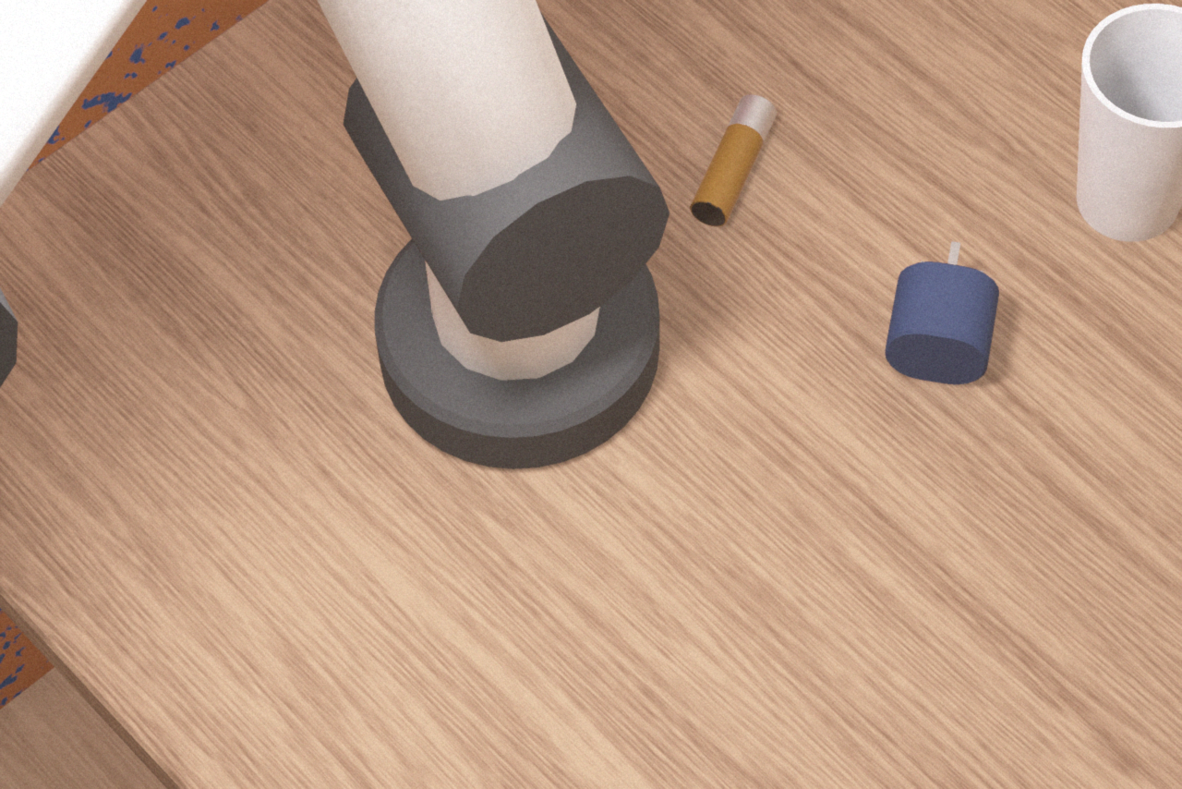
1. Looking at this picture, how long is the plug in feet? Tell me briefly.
0.2 feet or so.
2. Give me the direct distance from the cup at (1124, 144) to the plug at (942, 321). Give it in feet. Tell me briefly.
My estimate is 0.4 feet.
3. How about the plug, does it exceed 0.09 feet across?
Yes
